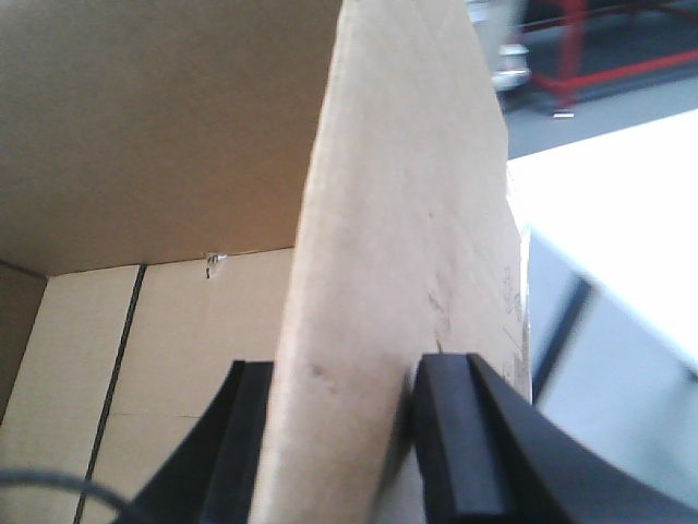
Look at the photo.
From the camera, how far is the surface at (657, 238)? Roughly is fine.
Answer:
30 in
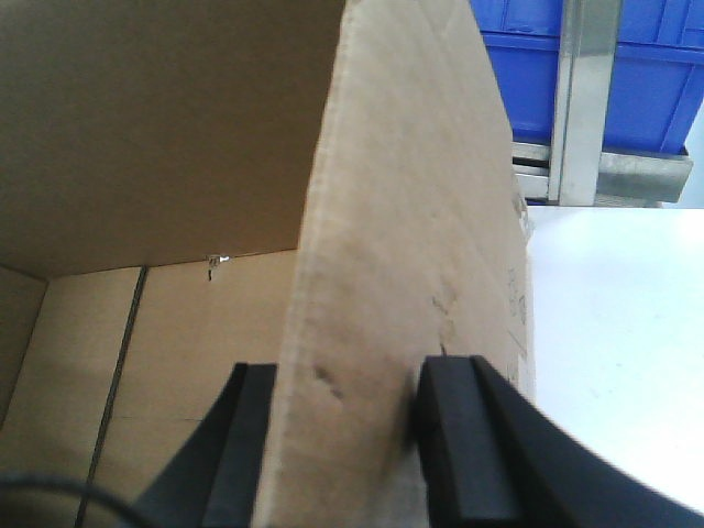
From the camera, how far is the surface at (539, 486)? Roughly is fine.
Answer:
3 in
